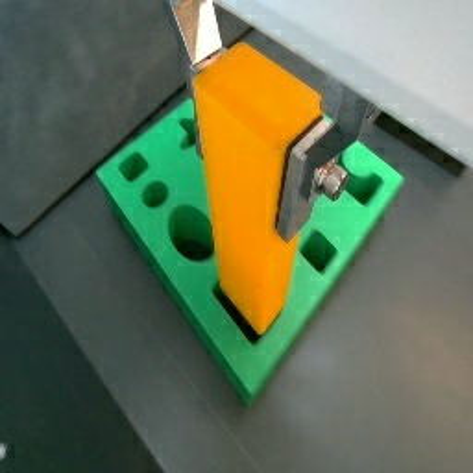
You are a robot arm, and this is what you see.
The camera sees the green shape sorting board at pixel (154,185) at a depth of 11.7 inches.
